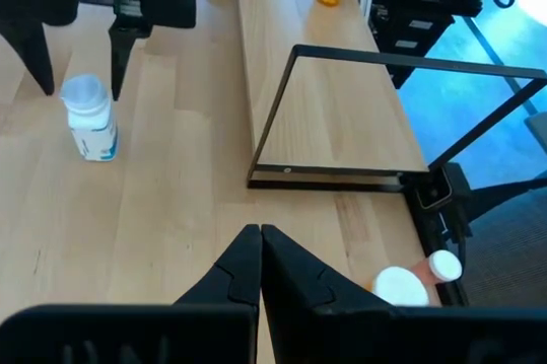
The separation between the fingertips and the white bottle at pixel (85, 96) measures 25.7 centimetres.
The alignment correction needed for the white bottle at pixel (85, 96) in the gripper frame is 14.2 centimetres to the left and 3.0 centimetres up.
